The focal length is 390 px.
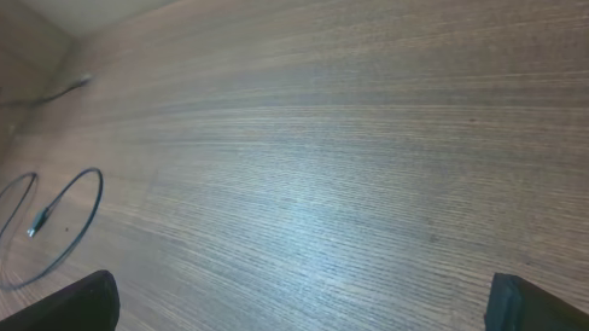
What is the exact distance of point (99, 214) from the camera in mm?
517

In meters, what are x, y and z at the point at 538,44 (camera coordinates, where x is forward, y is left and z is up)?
(0.257, -0.168, 0.083)

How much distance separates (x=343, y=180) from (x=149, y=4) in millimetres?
630

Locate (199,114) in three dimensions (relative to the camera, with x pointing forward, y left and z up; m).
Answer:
(0.477, 0.114, 0.063)

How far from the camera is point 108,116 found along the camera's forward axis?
644 millimetres

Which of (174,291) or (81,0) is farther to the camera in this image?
(81,0)

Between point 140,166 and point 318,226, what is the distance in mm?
301

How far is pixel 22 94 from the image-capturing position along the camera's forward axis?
0.931 metres

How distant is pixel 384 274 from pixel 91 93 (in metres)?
0.689

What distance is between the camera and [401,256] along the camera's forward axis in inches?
9.97

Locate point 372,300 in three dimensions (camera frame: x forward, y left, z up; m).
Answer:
(0.253, -0.050, -0.086)

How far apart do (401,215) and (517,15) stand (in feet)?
0.561

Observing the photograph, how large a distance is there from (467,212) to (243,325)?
185 millimetres

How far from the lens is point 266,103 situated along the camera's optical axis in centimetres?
40.9

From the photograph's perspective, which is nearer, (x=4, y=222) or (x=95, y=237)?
(x=95, y=237)

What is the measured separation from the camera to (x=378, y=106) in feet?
1.041

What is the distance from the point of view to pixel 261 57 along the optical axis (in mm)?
452

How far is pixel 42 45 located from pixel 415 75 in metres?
0.982

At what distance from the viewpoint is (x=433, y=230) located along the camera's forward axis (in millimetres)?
248

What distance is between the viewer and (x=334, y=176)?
31.4 centimetres

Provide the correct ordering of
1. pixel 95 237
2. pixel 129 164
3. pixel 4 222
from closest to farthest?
pixel 95 237 → pixel 129 164 → pixel 4 222

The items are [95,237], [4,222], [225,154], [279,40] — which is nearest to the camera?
[225,154]

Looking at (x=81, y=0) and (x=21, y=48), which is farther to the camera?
(x=21, y=48)
